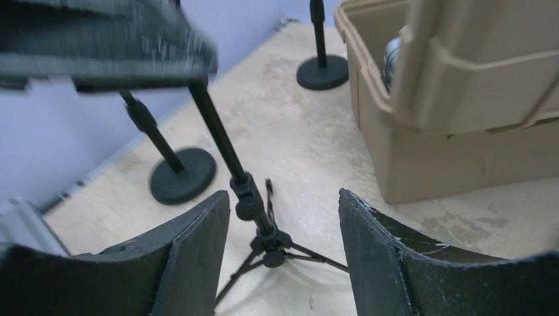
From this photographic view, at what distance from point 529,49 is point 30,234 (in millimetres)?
618

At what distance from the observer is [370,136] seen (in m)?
0.380

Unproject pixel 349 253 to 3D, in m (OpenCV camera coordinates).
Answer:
(0.027, 0.038, 0.119)

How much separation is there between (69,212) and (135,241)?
1.627 feet

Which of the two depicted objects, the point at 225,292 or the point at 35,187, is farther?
the point at 35,187

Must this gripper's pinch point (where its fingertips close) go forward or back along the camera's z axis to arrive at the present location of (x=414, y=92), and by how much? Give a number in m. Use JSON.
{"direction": "forward", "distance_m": 0.024}

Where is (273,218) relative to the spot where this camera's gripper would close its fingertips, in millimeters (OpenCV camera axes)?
(-13, 49, 231)

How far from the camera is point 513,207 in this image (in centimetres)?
32.9

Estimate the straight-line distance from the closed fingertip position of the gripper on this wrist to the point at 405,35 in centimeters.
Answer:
11.5

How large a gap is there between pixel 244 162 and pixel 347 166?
6.36 inches

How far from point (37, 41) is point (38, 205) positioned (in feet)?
1.860

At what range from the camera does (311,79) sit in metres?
0.551

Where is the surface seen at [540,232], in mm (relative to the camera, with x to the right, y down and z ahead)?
(277, 77, 307)

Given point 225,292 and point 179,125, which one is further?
point 179,125

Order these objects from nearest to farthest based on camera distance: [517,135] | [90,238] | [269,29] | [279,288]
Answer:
[517,135] → [279,288] → [90,238] → [269,29]

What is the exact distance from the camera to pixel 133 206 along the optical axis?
1.457ft

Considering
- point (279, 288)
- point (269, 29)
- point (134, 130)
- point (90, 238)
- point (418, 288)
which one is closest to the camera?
point (418, 288)

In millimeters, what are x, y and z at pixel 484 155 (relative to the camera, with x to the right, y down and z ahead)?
(202, -6, 286)

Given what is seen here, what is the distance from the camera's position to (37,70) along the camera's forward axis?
8.9cm

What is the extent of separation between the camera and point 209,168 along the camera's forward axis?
44.7 cm

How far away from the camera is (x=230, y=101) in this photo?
0.579 meters

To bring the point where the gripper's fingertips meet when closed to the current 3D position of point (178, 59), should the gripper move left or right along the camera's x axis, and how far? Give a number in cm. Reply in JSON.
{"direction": "left", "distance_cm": 3.9}

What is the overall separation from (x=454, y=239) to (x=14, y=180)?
66.9cm

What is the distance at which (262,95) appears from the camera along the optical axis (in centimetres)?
57.2

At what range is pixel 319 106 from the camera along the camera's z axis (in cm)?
51.5

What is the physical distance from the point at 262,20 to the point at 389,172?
25.09 inches

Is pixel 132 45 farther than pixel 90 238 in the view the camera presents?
No
